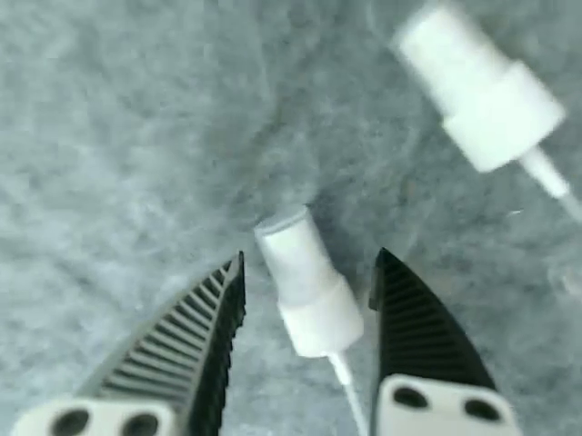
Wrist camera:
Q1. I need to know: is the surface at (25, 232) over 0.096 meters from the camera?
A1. yep

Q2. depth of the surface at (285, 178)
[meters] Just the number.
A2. 0.126

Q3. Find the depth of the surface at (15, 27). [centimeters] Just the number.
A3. 11.4

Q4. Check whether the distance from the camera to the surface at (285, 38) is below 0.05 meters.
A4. nope

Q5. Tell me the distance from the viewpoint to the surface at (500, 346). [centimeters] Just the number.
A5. 14.8

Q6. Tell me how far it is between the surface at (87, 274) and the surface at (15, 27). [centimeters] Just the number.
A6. 7.5

